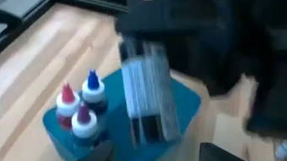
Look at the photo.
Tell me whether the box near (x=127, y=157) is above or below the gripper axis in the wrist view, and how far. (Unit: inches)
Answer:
down 5.2 inches
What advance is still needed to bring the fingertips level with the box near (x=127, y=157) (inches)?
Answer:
around 8.9 inches
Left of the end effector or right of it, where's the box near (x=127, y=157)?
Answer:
left
